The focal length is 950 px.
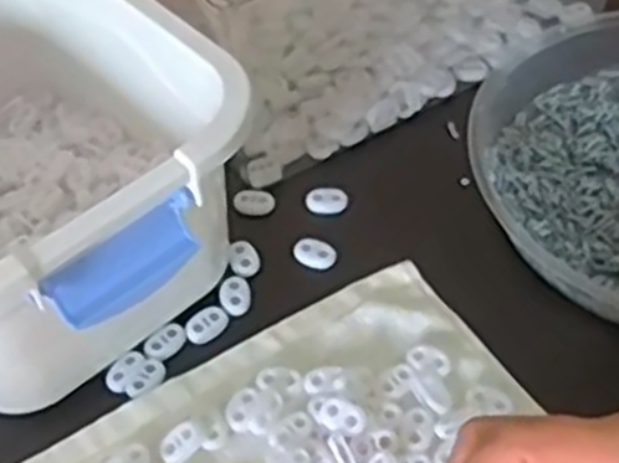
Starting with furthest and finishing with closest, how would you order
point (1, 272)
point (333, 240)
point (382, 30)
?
point (382, 30), point (333, 240), point (1, 272)

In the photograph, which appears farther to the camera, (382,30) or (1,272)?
(382,30)

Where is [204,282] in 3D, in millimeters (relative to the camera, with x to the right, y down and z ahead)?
(-55, 27, 496)

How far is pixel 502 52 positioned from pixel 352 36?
9.9 cm

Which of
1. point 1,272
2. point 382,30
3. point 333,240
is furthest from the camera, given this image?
point 382,30

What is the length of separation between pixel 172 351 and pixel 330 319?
0.265 feet

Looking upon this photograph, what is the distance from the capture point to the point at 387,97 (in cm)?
56.7

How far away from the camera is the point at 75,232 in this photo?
375 mm

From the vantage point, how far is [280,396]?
44.4cm

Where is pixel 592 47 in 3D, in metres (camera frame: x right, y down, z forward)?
(0.175, -0.114, 0.589)

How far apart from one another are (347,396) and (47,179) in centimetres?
21.6

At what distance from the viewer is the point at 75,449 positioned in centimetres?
44.2

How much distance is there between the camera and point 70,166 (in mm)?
530

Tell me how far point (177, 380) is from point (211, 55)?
0.513 ft

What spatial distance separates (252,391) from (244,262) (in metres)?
0.084

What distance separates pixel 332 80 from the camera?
0.582 metres

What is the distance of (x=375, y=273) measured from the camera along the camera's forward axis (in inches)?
19.57

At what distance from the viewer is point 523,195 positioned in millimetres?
521

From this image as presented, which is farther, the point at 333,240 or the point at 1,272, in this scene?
the point at 333,240

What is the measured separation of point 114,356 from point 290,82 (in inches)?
8.02

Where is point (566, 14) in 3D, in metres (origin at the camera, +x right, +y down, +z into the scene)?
(0.170, -0.144, 0.629)

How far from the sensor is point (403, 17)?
60.1cm
